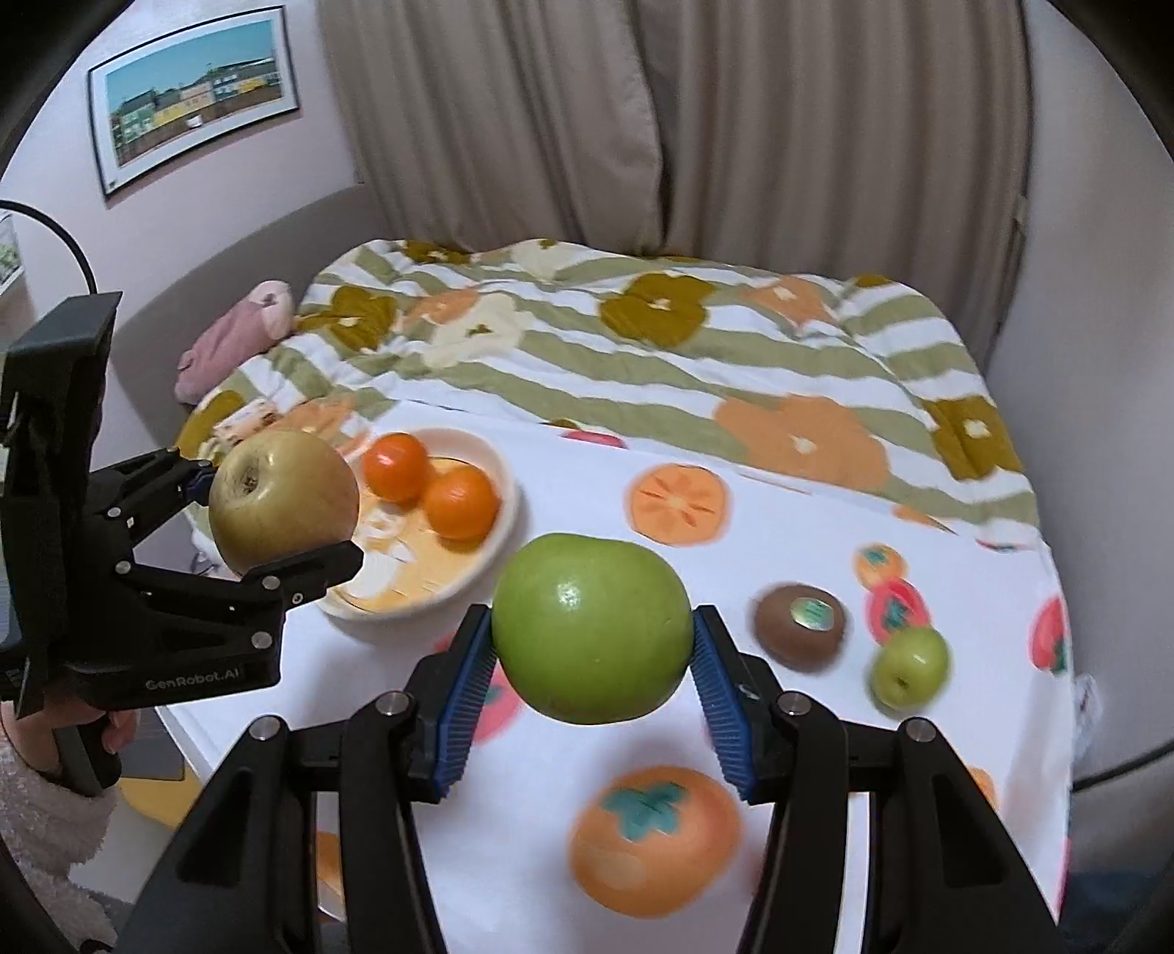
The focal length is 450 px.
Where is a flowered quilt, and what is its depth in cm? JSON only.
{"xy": [821, 385], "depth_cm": 67.9}
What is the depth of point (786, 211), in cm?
95.2
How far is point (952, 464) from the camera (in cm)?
55.3
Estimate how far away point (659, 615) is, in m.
0.099
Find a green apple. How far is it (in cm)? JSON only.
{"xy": [593, 621], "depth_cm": 9.6}
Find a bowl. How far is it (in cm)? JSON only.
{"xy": [385, 531], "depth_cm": 35.3}
